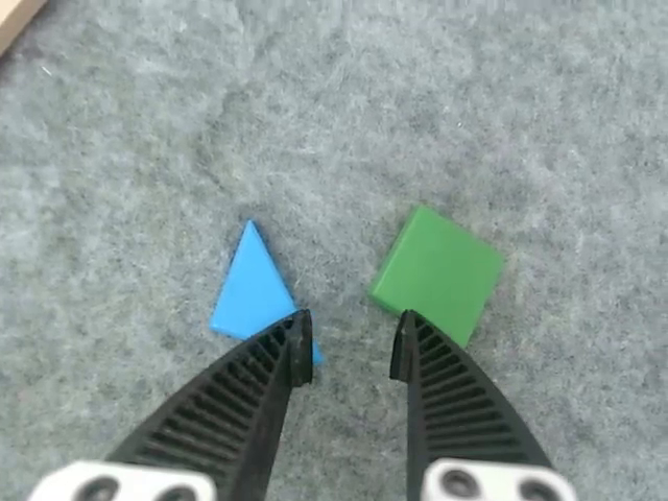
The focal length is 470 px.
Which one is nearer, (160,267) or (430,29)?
(160,267)

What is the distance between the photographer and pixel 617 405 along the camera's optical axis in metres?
0.174

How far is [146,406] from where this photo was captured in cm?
13.5

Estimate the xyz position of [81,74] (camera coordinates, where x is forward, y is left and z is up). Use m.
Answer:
(0.145, 0.080, 0.054)

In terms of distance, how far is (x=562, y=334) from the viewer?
0.173m

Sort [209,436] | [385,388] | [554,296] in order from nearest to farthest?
[209,436], [385,388], [554,296]

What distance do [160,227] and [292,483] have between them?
0.285ft

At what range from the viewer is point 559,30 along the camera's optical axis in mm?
197

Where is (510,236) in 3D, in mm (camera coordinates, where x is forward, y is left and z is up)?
(174, -62, 5)

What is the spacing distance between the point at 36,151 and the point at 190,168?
43 millimetres

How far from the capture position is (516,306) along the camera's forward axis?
6.69 inches

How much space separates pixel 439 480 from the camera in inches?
2.82

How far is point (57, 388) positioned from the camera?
13.0 cm

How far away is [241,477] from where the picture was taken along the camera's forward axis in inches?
3.12

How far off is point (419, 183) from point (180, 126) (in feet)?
0.270

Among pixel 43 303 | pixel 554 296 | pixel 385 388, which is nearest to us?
pixel 43 303

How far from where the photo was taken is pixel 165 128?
0.486 ft

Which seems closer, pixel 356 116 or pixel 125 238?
pixel 125 238

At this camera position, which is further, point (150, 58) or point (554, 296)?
point (554, 296)

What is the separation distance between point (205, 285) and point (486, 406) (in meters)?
0.089

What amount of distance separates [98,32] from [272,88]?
0.056 m

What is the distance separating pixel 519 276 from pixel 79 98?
0.516 ft

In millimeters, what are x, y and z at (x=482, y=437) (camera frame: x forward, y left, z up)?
(84, -25, -33)
